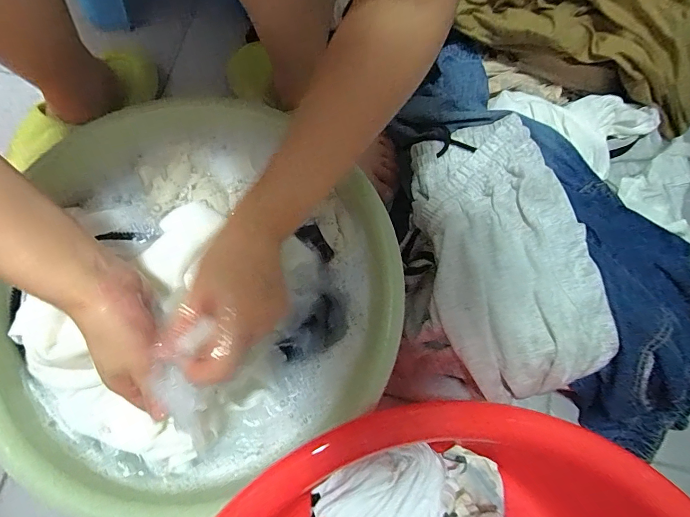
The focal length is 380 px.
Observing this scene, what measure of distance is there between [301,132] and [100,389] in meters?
0.30

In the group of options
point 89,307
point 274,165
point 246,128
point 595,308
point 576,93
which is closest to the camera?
point 89,307

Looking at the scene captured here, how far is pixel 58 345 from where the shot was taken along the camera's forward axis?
31.9cm

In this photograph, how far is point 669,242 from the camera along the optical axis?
0.42 metres

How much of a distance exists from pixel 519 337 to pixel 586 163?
0.21 m

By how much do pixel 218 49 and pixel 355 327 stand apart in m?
0.47

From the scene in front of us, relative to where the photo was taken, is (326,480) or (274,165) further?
(326,480)

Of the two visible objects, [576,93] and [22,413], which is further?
[576,93]

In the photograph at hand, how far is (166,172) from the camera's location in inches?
15.80

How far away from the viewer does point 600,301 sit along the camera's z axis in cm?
36.8

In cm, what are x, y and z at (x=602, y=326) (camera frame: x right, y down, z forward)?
(24.8, 6.5, 36.6)

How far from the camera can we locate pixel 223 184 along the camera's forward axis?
40.2cm

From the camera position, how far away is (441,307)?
37.3 cm

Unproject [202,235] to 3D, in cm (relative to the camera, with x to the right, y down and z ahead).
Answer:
(-14.1, -2.2, 37.6)

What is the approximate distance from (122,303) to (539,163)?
0.40 m

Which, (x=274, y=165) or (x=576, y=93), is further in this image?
(x=576, y=93)

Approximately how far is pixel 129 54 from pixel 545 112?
21.13 inches

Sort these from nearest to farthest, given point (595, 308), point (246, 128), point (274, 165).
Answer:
1. point (274, 165)
2. point (595, 308)
3. point (246, 128)

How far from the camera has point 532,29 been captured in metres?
0.41

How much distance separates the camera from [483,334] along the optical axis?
0.37 meters

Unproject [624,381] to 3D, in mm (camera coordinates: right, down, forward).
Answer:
(275, 121, 375)

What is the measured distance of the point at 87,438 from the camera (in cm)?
34.5

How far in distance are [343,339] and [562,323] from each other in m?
0.21
